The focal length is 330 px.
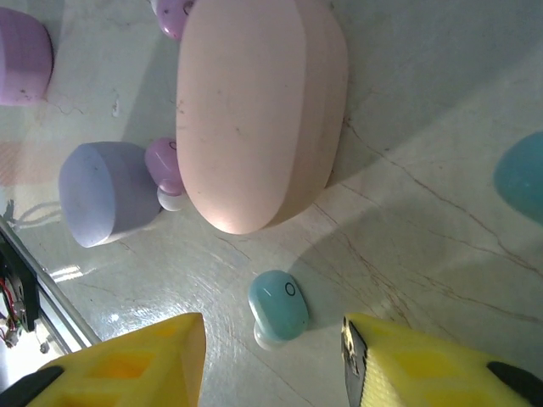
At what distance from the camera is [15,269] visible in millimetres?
323

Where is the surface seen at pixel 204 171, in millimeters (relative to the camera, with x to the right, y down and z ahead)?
(-16, -8, 83)

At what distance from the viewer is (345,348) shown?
0.09 metres

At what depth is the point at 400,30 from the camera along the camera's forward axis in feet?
0.24

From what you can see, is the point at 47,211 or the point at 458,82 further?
the point at 47,211

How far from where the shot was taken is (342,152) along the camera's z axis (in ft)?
0.28

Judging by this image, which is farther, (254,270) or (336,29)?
(254,270)

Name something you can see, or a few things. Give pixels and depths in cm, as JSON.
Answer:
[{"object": "teal earbud", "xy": [278, 305], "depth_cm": 9.8}, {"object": "pink case", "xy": [259, 110], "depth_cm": 6.9}]

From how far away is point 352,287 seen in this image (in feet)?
0.30

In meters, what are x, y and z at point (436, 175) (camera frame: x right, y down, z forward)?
(0.037, -0.007, 0.073)

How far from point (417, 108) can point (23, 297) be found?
0.38 meters

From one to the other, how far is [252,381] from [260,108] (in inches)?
4.25

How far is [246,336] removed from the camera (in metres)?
0.13

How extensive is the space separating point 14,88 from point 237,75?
0.18 metres

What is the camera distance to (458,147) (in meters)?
0.07

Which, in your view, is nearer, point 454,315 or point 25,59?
point 454,315

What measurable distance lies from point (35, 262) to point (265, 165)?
32.5 centimetres

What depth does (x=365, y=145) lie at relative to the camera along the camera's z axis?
8.2cm
